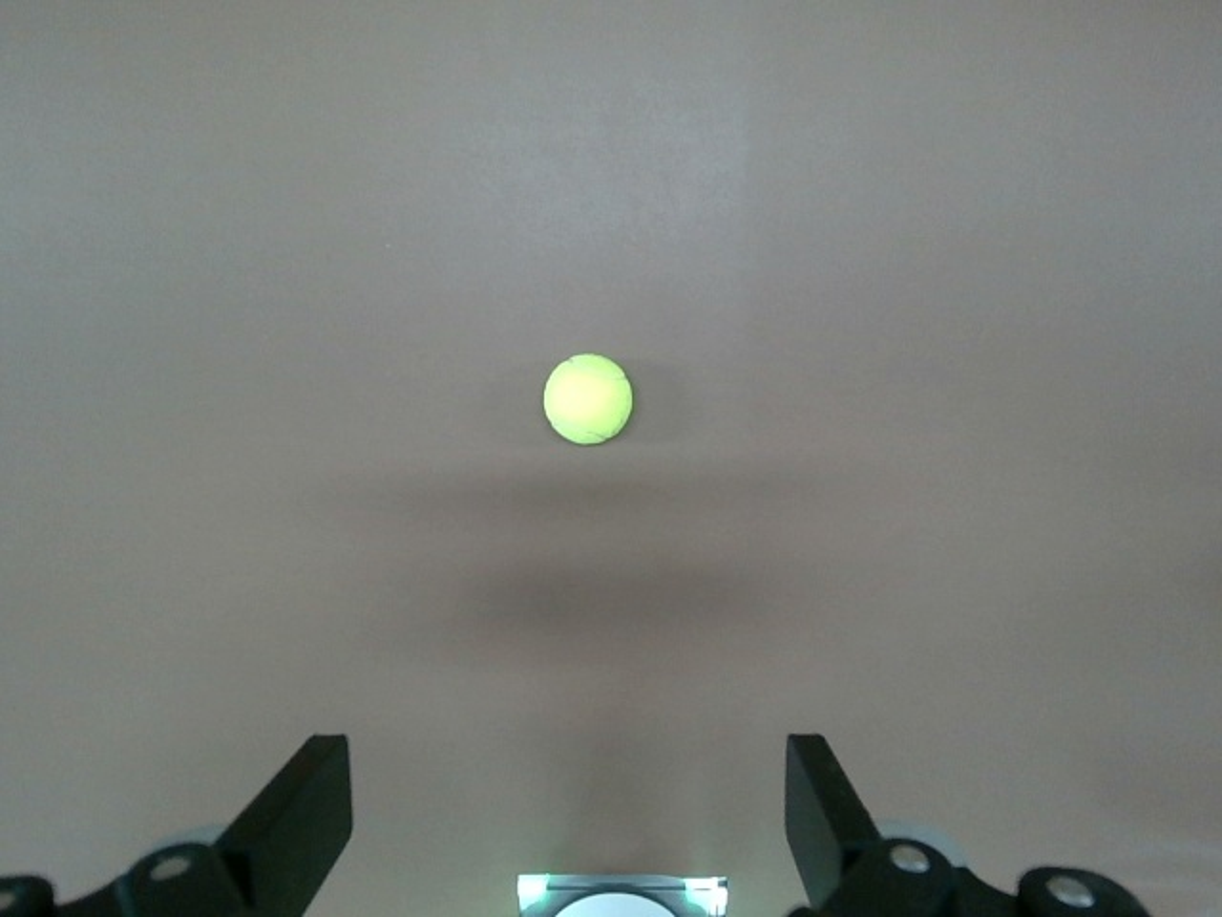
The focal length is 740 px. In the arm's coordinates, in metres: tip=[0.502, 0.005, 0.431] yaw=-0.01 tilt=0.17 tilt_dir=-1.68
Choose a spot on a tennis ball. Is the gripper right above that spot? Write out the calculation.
Tennis ball: at (587, 392)
Going straight down, the gripper lands at: (610, 419)
Gap right in the picture ≈ -0.016 m
Gap up in the picture ≈ 0.021 m
Picture right, in the arm's axes = (cos(yaw), sin(yaw)) = (cos(-0.01), sin(-0.01)) = (1.000, -0.010)
Picture up, in the arm's axes = (-sin(yaw), cos(yaw)) = (0.010, 1.000)
Move = gap right * picture right + gap up * picture up = -0.016 * (1.000, -0.010) + 0.021 * (0.010, 1.000) = (-0.016, 0.021) m
Target = tip + move = (0.502, 0.005) + (-0.016, 0.021) = (0.486, 0.026) m
Length of the move = sqrt((-0.016)^2 + 0.021^2) = 0.026 m
Lined up (within 0.02 m)? 0.026 >= 0.02, so no
